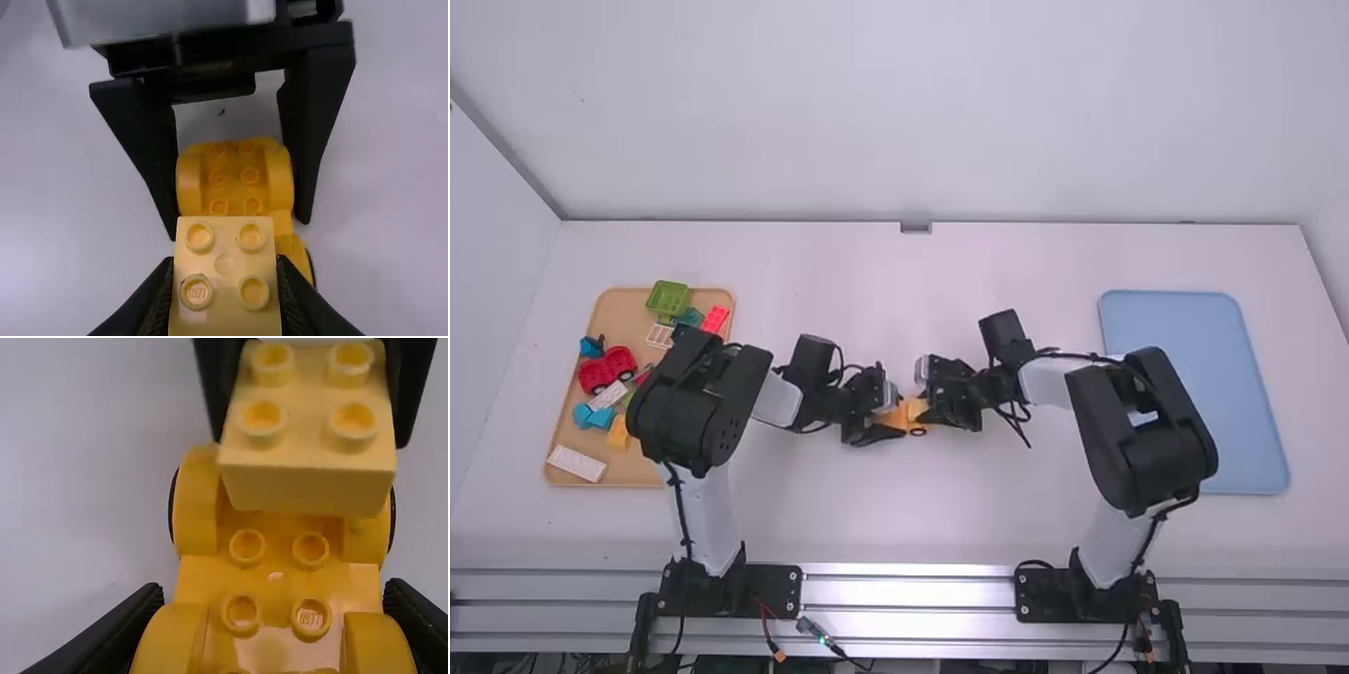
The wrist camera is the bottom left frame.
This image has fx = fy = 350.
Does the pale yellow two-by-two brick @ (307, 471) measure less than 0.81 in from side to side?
No

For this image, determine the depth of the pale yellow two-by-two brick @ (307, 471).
0.06 m

